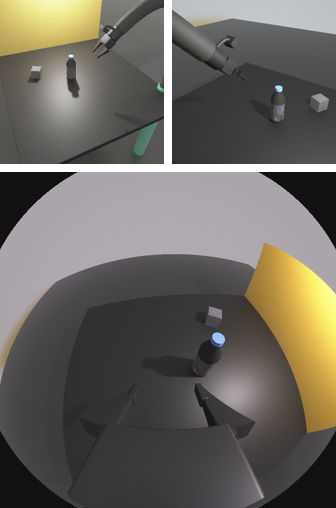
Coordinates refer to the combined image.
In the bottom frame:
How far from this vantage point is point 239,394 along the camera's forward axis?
32.0cm

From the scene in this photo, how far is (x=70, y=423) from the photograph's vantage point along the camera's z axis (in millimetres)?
238

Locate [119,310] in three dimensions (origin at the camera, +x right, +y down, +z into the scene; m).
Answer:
(-0.246, -0.149, 0.550)

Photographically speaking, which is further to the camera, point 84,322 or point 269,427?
point 84,322

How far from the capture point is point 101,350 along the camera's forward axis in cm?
41.5

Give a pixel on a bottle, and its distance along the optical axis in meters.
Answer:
[208, 355], 0.261 meters

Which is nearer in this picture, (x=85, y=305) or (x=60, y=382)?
(x=60, y=382)

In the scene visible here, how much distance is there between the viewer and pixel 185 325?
0.491 meters

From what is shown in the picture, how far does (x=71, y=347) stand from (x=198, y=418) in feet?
5.686

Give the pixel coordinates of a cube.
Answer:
[213, 317]

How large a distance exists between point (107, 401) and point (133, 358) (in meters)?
0.174

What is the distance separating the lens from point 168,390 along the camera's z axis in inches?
13.30

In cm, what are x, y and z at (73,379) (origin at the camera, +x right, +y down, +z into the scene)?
(-36.2, 15.1, 33.6)

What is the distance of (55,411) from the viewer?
0.742 metres

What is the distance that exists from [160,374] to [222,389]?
0.210 metres

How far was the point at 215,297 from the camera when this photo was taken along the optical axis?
0.625 m

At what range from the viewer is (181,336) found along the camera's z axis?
1.503ft

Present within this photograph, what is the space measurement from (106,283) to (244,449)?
120.33 inches

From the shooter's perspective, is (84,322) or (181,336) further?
(84,322)
